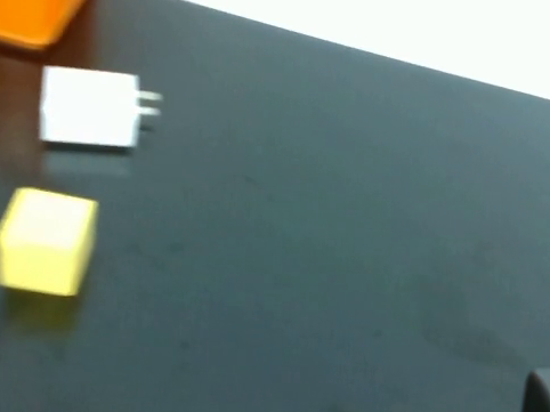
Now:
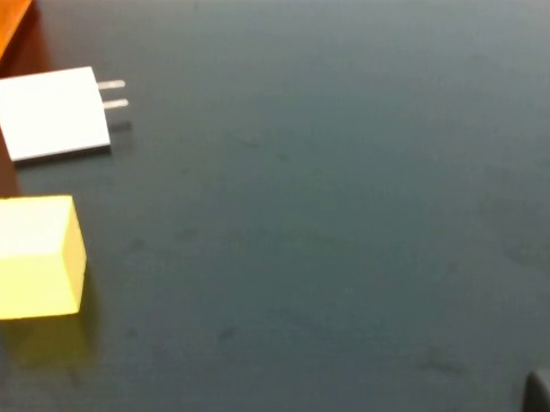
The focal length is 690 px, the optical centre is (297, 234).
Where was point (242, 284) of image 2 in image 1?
[209, 308]
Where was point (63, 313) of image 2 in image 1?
[61, 294]
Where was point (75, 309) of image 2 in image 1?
[72, 293]
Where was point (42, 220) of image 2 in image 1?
[65, 218]
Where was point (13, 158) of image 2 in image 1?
[47, 137]
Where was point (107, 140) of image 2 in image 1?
[131, 143]
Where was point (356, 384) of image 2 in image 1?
out of view
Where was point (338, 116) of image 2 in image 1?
[330, 173]
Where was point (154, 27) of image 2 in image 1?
[196, 37]
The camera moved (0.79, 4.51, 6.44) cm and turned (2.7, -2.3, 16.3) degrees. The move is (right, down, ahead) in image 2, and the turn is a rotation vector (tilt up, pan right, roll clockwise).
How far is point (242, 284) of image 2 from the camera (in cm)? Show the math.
In image 1: (209, 308)
Lens distortion: small
With the camera's turn undone = (209, 308) rotated by (-2.7, 2.3, -16.3) degrees = (265, 358)
Shift in y = 358 − 284 = 74 px
Pixels from centre = 358 − 234 = 124 px
Depth = (focal length × move down − pixels from centre × move ahead) ÷ shift = (690 × 4.51 − 124 × 6.44) ÷ 74 = (3111.9 − 798.56) ÷ 74 = 2313.34 ÷ 74 = 31.3 cm
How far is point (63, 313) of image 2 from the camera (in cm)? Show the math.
In image 1: (61, 294)
Lens distortion: small
With the camera's turn undone = (61, 294) rotated by (-2.7, 2.3, -16.3) degrees = (120, 385)
Shift in y = 385 − 313 = 72 px
Pixels from centre = 385 − 234 = 151 px
Depth = (focal length × move down − pixels from centre × move ahead) ÷ shift = (690 × 4.51 − 151 × 6.44) ÷ 72 = (3111.9 − 972.44) ÷ 72 = 2139.46 ÷ 72 = 29.7 cm
